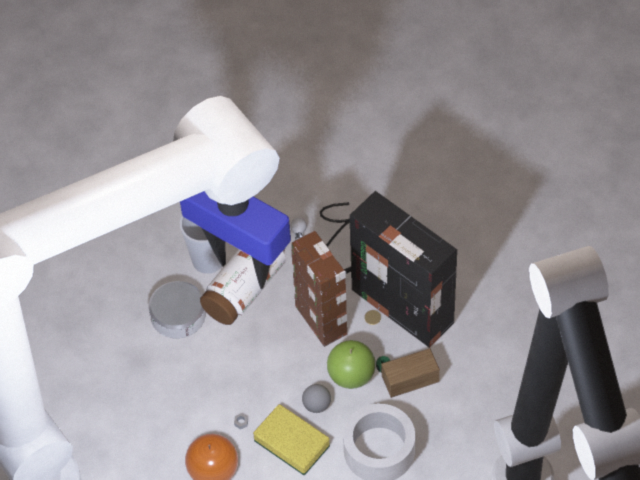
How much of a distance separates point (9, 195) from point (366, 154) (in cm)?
56.7

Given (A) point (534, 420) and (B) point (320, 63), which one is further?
(B) point (320, 63)

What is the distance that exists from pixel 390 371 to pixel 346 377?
6.6 centimetres

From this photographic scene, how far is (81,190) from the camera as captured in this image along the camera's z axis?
8.923 ft

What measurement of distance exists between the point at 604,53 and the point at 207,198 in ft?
2.991

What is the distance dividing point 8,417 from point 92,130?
2.397ft

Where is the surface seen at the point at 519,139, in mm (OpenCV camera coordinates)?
(317, -160, 3500)

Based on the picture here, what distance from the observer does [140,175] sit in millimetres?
2752

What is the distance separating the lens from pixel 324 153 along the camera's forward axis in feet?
11.470

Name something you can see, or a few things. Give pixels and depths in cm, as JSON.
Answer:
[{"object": "jar", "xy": [235, 288], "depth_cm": 307.3}]

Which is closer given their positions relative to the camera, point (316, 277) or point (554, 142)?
point (316, 277)

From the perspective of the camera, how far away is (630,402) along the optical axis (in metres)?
3.235

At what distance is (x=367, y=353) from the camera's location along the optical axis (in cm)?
322.5

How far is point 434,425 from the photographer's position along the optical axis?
3.224 meters

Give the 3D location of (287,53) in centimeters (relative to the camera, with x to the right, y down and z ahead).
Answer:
(-5.3, -30.6, 360.8)

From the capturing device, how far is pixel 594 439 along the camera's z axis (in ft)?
8.511

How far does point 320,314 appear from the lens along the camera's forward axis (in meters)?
3.231

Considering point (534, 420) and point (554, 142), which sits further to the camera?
point (554, 142)
